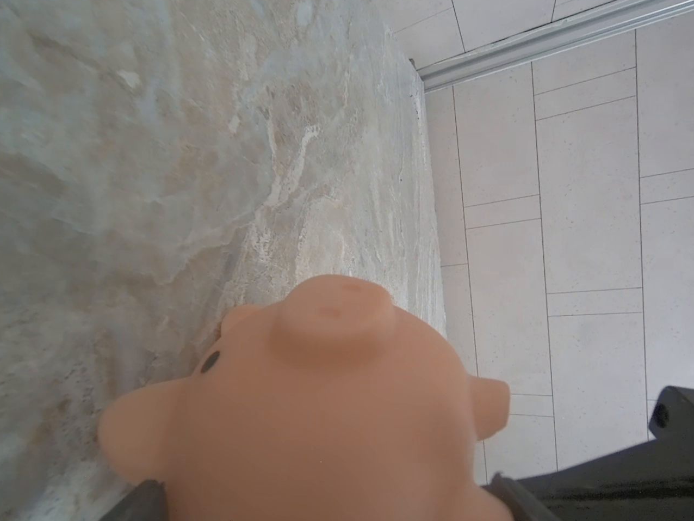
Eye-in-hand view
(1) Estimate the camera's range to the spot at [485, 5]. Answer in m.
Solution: I'd say 0.507 meters.
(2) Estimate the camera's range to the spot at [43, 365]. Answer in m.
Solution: I'd say 0.087 meters.
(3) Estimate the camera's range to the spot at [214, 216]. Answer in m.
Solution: I'd say 0.150 meters.
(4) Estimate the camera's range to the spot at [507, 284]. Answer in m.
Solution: I'd say 0.679 meters.
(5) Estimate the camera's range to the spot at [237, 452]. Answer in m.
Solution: I'd say 0.074 meters.
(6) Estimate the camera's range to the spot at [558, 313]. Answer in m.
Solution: I'd say 0.651 meters.
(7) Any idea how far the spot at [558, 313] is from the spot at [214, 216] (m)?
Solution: The distance is about 0.663 meters.
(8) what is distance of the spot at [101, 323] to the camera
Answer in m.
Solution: Looks like 0.102 meters.
